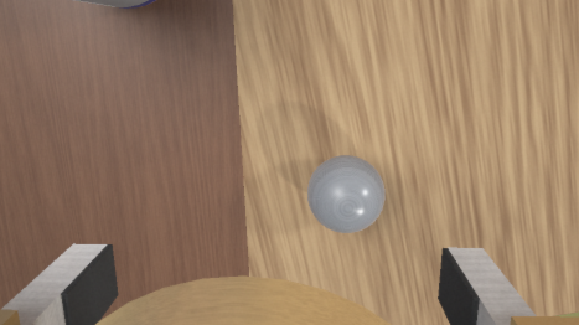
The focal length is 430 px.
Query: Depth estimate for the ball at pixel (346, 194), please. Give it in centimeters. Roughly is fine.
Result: Approx. 22 centimeters.
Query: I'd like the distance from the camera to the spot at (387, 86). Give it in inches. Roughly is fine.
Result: Approx. 9 inches.
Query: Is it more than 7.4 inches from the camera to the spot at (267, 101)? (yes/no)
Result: Yes.
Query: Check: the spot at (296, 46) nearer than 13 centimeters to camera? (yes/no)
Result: No.
